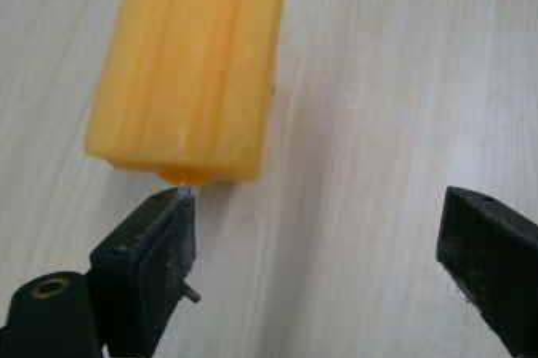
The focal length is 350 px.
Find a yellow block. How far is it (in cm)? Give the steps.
Location: (183, 96)
Opposite edges: (105, 67), (271, 95)
Size in pixels = √((271 − 105)² + (95 − 67)²) = 168 px
True size ≈ 7.2 cm
Distance = focal length × true size ÷ size in pixels = 350 × 7.2 ÷ 168 = 15.0 cm
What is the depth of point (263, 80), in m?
0.144
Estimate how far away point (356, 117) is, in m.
0.224
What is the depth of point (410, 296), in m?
0.196
